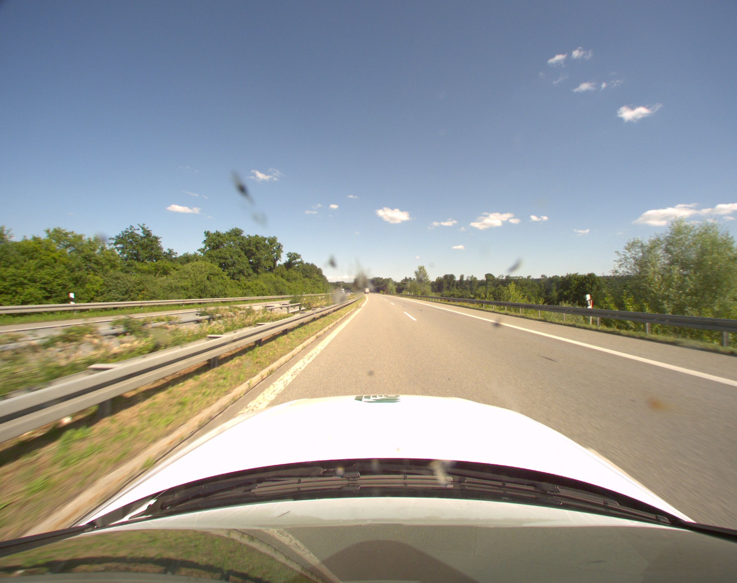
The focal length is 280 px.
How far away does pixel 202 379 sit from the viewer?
169 inches

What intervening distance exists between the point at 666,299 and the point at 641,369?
35.1ft

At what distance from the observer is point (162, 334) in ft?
15.6

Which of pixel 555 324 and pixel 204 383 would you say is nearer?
pixel 204 383

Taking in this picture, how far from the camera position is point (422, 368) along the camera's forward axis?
5315 millimetres

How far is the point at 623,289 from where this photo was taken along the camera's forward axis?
16215 mm

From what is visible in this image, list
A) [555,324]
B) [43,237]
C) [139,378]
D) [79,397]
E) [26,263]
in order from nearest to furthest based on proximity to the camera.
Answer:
[79,397]
[139,378]
[555,324]
[26,263]
[43,237]

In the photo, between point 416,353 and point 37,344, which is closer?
point 37,344

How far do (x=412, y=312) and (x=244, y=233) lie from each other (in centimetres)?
7210

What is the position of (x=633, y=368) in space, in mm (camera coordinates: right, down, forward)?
(4881, 1453, 5184)

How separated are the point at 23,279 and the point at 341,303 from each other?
16787 mm

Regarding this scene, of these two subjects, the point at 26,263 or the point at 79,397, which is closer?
the point at 79,397

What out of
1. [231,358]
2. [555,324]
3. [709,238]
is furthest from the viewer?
[709,238]

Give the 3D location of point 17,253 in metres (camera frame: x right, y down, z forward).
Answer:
(-18.97, -1.90, 14.70)

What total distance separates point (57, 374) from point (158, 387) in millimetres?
1209

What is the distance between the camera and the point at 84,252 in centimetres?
1799

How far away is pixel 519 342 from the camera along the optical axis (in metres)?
7.83

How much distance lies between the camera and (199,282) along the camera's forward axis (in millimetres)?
28254

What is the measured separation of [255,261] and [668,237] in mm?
76448

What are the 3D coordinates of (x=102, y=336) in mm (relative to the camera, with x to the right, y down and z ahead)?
(-3912, 663, 3978)

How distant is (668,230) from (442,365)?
1654 cm

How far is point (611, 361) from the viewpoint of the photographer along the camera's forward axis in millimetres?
5681

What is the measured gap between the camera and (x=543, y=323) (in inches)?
476
